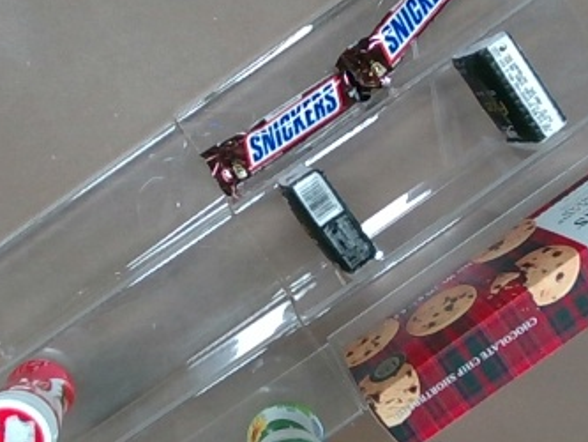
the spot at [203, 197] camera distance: 584 mm
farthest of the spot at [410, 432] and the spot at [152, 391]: The spot at [152, 391]
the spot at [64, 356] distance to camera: 582 mm
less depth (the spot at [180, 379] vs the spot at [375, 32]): The spot at [375, 32]
